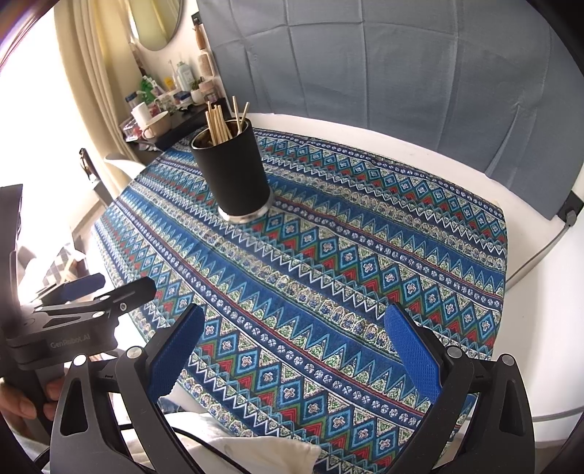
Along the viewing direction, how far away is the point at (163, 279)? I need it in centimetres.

36.9 centimetres

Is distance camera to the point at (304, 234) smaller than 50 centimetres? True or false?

true

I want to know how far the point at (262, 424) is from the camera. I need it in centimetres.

21.7 centimetres

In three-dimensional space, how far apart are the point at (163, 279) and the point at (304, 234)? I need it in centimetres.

27.4 centimetres

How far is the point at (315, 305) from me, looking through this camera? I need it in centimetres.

30.6 centimetres

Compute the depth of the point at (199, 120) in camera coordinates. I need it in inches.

28.8 inches

